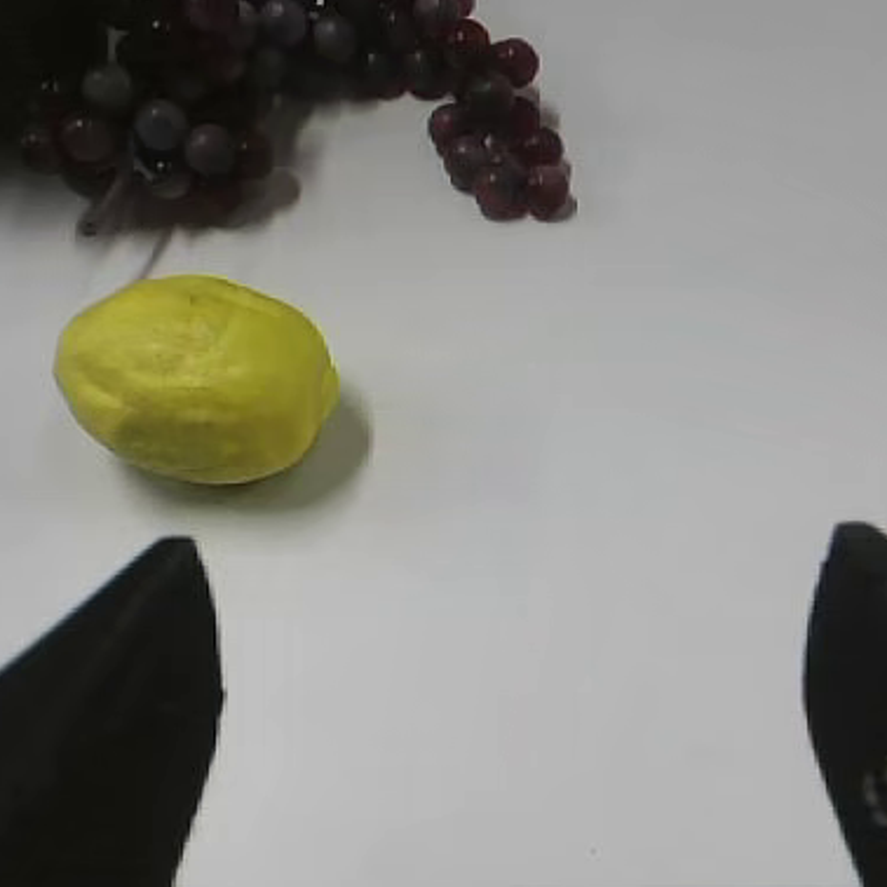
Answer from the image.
| the grape at pixel column 160, row 125 along-axis offset from fingertips | 29.7 cm |
| sideways offset of the grape at pixel column 160, row 125 from fingertips | 11.7 cm left |
